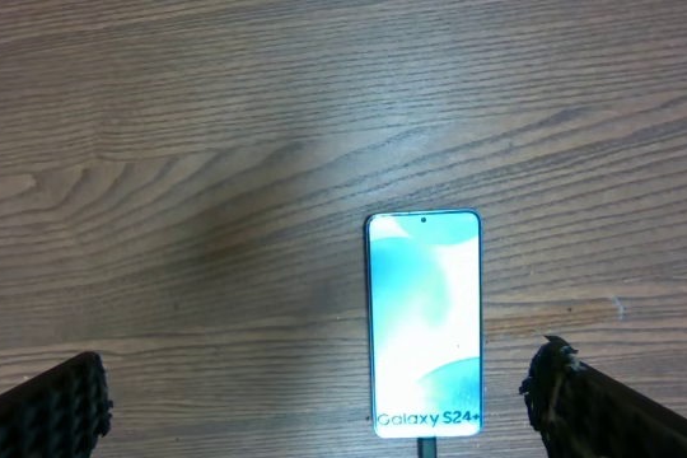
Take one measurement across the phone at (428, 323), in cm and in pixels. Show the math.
Actual size ≈ 7.4 cm
Endpoints: (370, 324), (481, 323)
Size in the image = √((481 - 370)² + (324 - 323)²) = 111 px
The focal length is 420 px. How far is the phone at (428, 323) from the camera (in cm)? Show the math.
Distance = focal length · actual size / size in the image = 420 · 7.4 / 111 = 28.0 cm
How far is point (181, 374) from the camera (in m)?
0.297
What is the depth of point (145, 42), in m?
0.272
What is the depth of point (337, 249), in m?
0.283
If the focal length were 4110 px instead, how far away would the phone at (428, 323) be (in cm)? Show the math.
Distance = focal length · actual size / size in the image = 4110 · 7.4 / 111 = 274.0 cm
